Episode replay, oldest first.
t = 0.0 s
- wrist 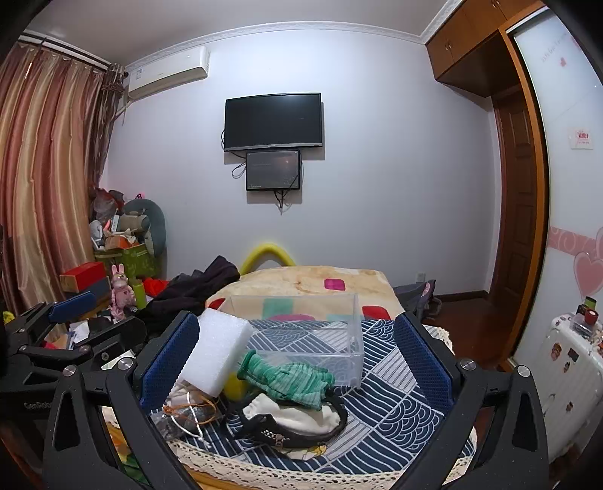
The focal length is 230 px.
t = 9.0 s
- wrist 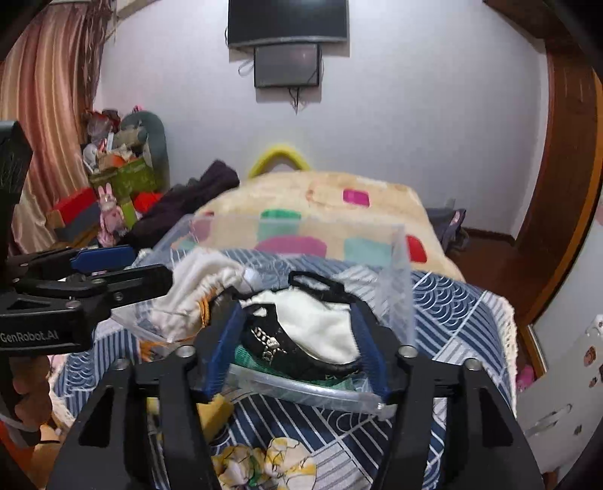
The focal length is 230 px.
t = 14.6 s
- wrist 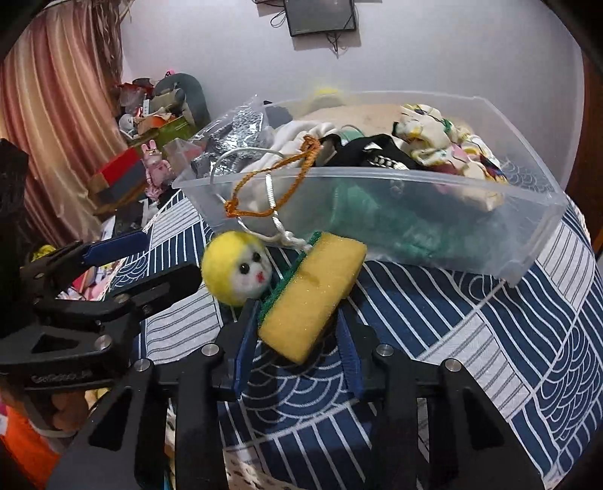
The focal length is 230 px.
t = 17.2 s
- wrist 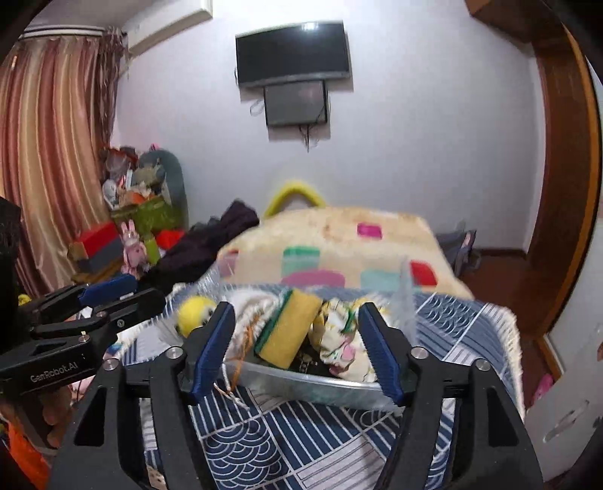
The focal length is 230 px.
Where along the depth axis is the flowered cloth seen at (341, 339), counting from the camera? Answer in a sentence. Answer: In this image, the depth of the flowered cloth seen at (341, 339) is roughly 0.18 m.
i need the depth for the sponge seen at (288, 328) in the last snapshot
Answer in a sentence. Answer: The camera is separated from the sponge seen at (288, 328) in the last snapshot by 0.18 m.
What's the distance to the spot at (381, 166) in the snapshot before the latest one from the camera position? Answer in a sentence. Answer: As far as I can tell, the spot at (381, 166) in the snapshot before the latest one is 0.12 m from the camera.
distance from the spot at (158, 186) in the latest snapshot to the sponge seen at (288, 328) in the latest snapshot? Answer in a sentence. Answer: A string stretched from the spot at (158, 186) in the latest snapshot to the sponge seen at (288, 328) in the latest snapshot would measure 1.79 m.
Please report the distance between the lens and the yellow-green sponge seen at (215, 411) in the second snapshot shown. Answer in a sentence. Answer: The distance between the camera and the yellow-green sponge seen at (215, 411) in the second snapshot shown comes out to 0.13 m.
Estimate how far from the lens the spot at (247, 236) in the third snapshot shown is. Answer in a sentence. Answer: The depth at the spot at (247, 236) in the third snapshot shown is 0.14 m.
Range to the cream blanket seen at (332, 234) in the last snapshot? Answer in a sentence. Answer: The cream blanket seen at (332, 234) in the last snapshot has a depth from the camera of 0.74 m.
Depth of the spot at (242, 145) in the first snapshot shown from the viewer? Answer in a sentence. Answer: Looking through the camera, the spot at (242, 145) in the first snapshot shown is about 1.55 m away.
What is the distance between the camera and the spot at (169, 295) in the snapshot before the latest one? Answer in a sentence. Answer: The distance between the camera and the spot at (169, 295) in the snapshot before the latest one comes out to 0.10 m.
